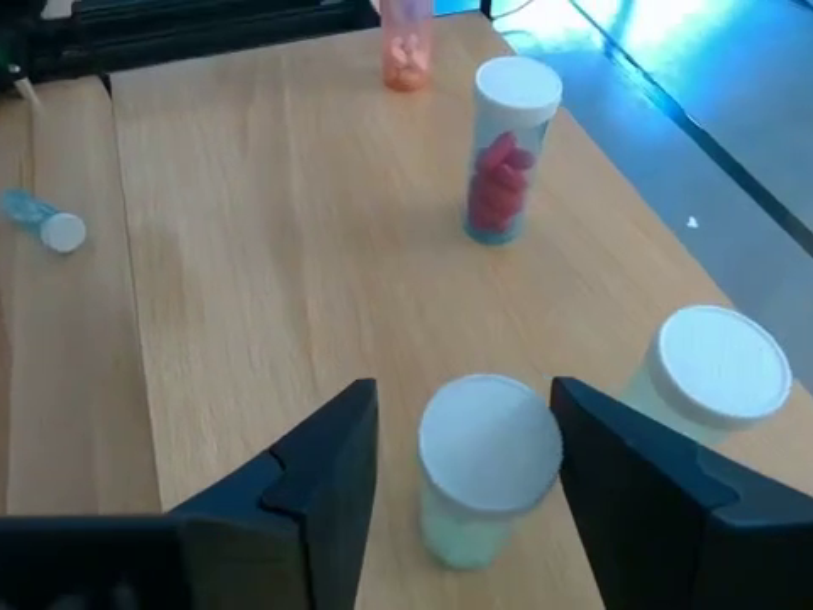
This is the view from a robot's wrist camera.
Which is closest to the camera between the white cap near (517,83) and the bottle near (400,70)?
Answer: the white cap
how wide is the white cap near (517,83), more than 10 millimetres? True or false?
Answer: true
